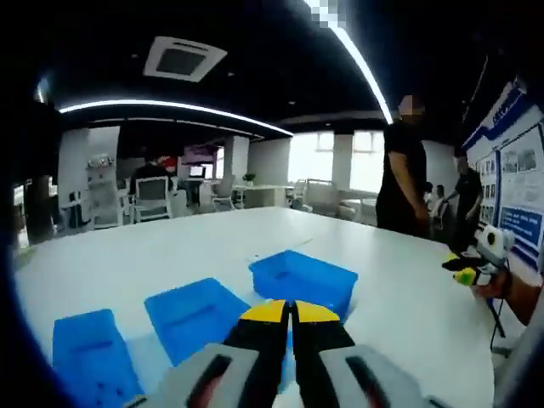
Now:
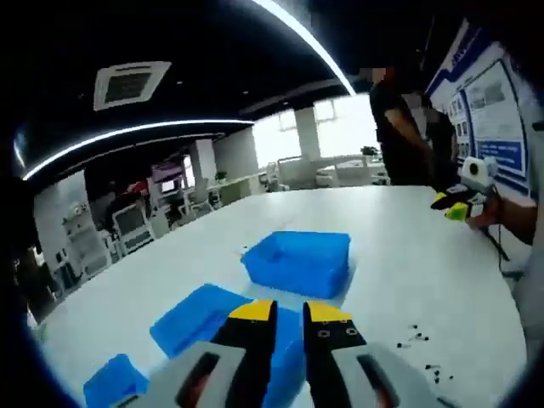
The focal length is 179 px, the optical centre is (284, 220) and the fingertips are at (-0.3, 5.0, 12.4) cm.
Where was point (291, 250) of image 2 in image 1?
[299, 272]
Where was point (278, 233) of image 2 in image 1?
[290, 252]
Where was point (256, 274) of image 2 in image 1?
[259, 284]
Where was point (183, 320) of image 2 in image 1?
[178, 303]
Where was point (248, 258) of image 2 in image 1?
[256, 268]
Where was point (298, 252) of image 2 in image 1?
[305, 276]
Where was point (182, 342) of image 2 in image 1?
[173, 321]
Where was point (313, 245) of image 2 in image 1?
[320, 274]
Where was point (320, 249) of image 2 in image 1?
[326, 280]
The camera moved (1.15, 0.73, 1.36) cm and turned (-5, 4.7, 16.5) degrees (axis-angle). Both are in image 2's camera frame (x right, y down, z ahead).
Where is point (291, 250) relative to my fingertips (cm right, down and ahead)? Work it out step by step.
In image 1: (299, 272)
Lens distortion: small
With the camera's turn undone = (299, 272) rotated by (5, -4.7, -16.5) degrees = (296, 251)
Disparity in x = 296 - 291 = 5 px, too small to triangulate
Estimated depth ≈ 38.0 cm
Right of the camera = (x - centre x) × depth / focal length = (291 - 284) × 38.0 / 179 = 1.5 cm
Down from the camera = (y - centre y) × depth / focal length = (250 - 220) × 38.0 / 179 = 6.4 cm
From the fingertips = (right, down, depth) - fingertips = (1.5, 6.4, 38.0) - (-0.3, 5.0, 12.4) = (1.8, 1.4, 25.6) cm
Is that point where the fingertips would close? no
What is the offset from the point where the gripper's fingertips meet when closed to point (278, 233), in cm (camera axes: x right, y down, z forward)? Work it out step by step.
In image 1: (290, 252)
Lens distortion: small
With the camera's turn undone = (290, 252) rotated by (5, -4.7, -16.5) degrees = (282, 235)
Disparity in x = 282 - 278 = 4 px, too small to triangulate
Estimated depth ≈ 38.3 cm
Right of the camera = (x - centre x) × depth / focal length = (278 - 284) × 38.3 / 179 = -1.3 cm
Down from the camera = (y - centre y) × depth / focal length = (233 - 220) × 38.3 / 179 = 2.8 cm
From the fingertips = (right, down, depth) - fingertips = (-1.3, 2.8, 38.3) - (-0.3, 5.0, 12.4) = (-1.0, -2.2, 25.9) cm
Is that point where the fingertips would close? no
